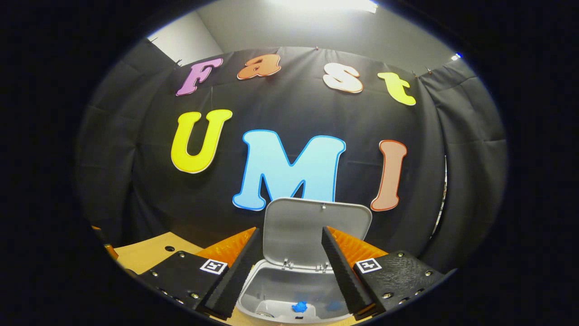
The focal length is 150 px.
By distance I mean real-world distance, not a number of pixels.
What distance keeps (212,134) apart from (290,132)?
11.54 inches

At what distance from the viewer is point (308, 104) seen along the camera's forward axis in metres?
0.477

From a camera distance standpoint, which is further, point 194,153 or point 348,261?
point 194,153

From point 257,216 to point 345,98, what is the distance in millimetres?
588

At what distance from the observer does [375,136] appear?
0.443 metres

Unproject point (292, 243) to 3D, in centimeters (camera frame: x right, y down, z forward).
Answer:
(0.4, 16.1, 23.6)

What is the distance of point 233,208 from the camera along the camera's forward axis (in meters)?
0.454

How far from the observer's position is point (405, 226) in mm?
430

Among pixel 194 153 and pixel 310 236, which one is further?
pixel 194 153

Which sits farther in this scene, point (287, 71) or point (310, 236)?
point (287, 71)

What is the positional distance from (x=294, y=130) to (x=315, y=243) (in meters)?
0.379

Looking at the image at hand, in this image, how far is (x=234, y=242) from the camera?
0.343ft

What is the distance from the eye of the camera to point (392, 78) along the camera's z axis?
0.478 m

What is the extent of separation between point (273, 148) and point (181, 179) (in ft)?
1.389

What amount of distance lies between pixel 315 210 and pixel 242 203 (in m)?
0.301

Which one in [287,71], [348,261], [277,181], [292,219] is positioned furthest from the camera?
[287,71]

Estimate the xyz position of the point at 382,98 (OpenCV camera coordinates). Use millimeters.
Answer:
(402, -338, 466)

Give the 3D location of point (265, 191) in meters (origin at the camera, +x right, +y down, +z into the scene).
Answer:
(-0.079, 0.085, 0.435)

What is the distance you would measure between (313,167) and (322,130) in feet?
0.487

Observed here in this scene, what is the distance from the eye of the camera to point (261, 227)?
0.443 metres

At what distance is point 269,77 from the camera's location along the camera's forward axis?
0.516 metres

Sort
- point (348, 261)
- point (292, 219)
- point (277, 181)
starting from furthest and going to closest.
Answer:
1. point (277, 181)
2. point (292, 219)
3. point (348, 261)

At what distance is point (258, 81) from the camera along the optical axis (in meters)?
0.516
